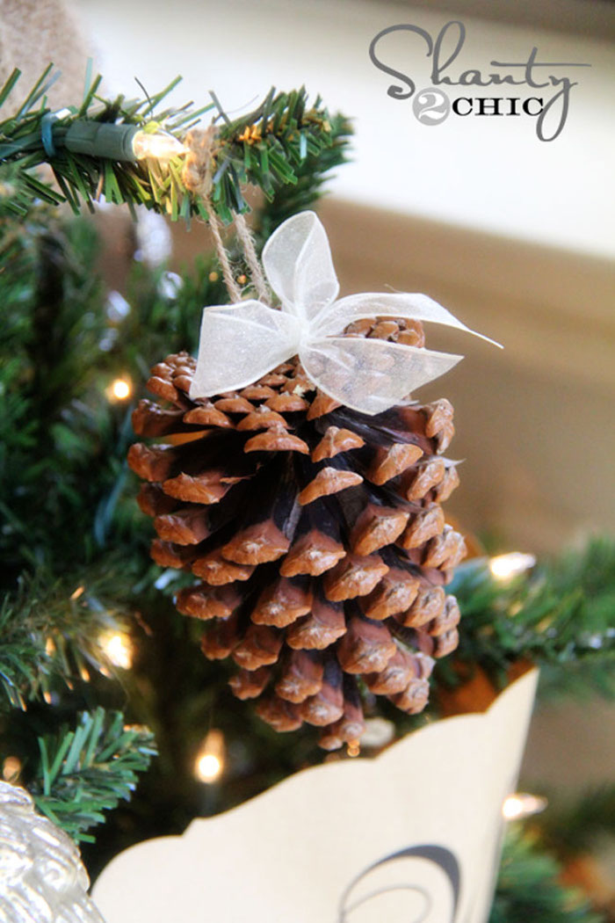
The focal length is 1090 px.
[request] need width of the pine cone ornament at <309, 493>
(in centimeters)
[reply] 8.5 centimeters.
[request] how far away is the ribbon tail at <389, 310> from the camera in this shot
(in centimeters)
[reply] 28.8 centimeters.
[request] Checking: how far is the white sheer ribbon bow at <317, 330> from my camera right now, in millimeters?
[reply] 292 millimeters.
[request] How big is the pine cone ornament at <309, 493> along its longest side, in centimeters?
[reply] 14.2 centimeters.
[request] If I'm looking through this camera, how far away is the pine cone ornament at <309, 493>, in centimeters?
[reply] 27.6 centimeters.
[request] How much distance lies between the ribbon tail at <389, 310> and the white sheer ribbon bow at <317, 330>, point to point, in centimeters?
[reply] 2.0 centimeters.
